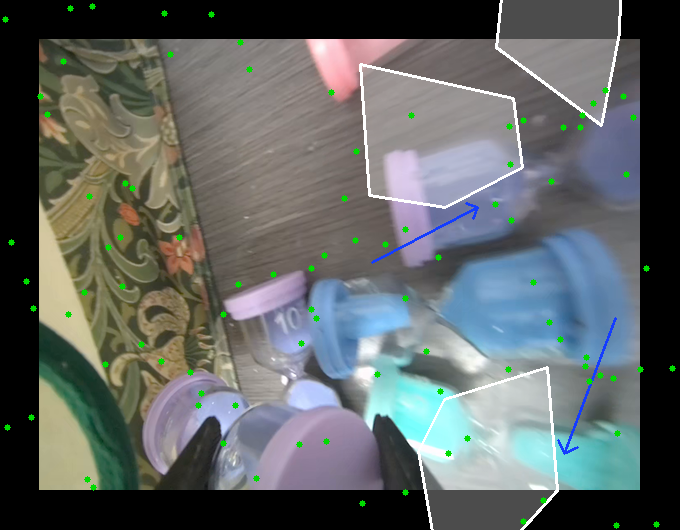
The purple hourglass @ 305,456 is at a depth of 6.6 cm.
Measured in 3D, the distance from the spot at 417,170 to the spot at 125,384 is 16.5 cm.
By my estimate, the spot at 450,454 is 13.3 cm from the camera.
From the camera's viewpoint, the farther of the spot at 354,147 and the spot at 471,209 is the spot at 354,147.
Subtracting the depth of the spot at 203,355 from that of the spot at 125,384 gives -5.0 cm.
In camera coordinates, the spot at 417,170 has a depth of 10.8 cm.
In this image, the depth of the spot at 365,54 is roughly 12.6 cm.
